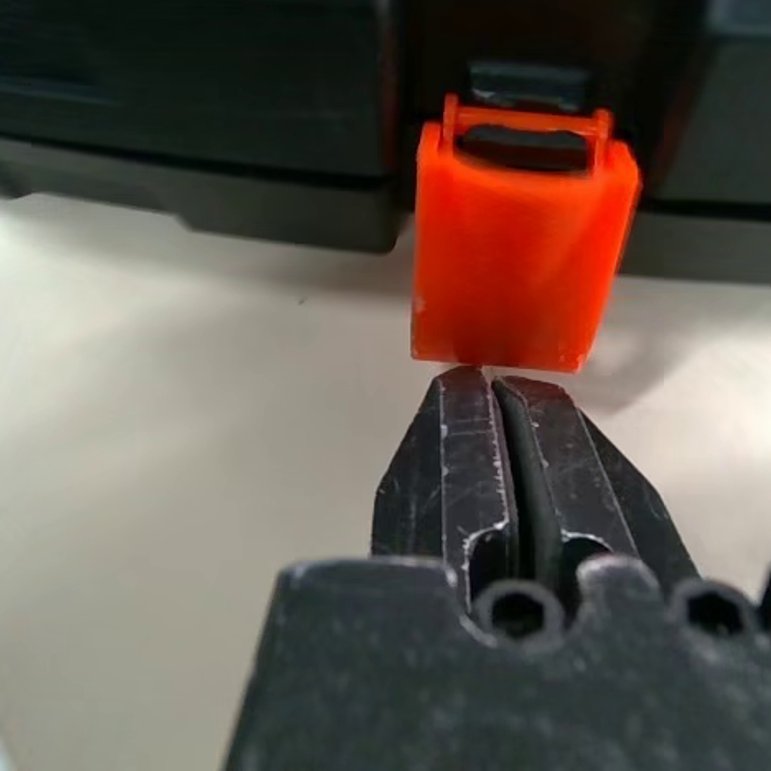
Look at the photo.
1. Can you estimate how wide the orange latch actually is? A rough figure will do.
28mm
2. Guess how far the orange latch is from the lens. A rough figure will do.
85mm
